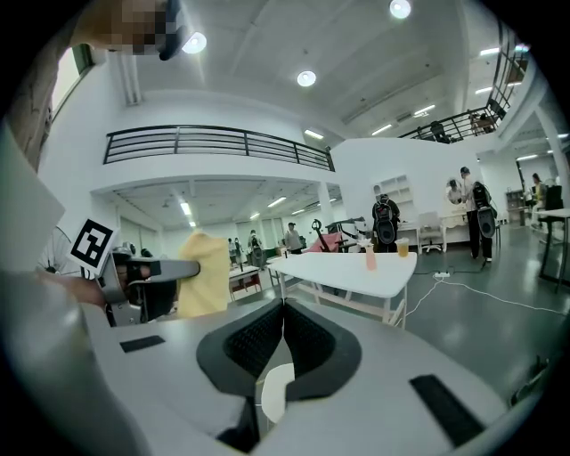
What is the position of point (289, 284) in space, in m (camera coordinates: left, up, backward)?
(-0.056, -1.016, -2.525)

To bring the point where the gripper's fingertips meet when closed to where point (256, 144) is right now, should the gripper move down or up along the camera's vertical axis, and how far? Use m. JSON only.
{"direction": "up", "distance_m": 2.113}

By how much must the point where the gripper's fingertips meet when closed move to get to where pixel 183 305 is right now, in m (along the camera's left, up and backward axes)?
(0.156, -0.064, -0.062)

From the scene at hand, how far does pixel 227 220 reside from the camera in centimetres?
566.0

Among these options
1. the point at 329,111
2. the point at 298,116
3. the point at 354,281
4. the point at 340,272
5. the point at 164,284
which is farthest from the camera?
the point at 329,111

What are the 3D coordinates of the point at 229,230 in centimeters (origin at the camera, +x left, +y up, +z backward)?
(250.7, 9.4, -568.9)

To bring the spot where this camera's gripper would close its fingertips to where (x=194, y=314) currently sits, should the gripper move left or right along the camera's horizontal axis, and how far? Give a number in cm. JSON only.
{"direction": "left", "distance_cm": 13.9}

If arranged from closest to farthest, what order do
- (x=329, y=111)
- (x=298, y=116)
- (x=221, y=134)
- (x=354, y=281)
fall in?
(x=354, y=281) < (x=221, y=134) < (x=298, y=116) < (x=329, y=111)

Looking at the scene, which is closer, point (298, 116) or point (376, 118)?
point (298, 116)

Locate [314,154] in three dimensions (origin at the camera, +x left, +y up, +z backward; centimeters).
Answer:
(-92.9, 252.3, -395.9)

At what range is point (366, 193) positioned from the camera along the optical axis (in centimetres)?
342.3

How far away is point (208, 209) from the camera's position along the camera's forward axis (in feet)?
14.576

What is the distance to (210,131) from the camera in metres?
2.275

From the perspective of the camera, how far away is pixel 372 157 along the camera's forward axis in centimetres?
307.3

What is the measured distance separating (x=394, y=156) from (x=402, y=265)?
365.1 centimetres

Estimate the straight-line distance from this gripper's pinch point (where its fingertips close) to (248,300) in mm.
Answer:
2354

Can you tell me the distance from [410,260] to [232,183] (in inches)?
138.11

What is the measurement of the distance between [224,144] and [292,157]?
5.854 ft

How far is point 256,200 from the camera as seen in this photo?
15.010 ft

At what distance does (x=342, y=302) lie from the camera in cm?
91.7

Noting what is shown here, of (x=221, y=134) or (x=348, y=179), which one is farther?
(x=348, y=179)

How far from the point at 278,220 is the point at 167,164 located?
4.404 metres

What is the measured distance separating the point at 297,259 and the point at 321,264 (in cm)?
38.8

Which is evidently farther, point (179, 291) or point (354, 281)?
point (354, 281)

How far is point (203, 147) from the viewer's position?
217.6 cm

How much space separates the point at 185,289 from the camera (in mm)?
177

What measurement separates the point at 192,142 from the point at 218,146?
0.534 metres
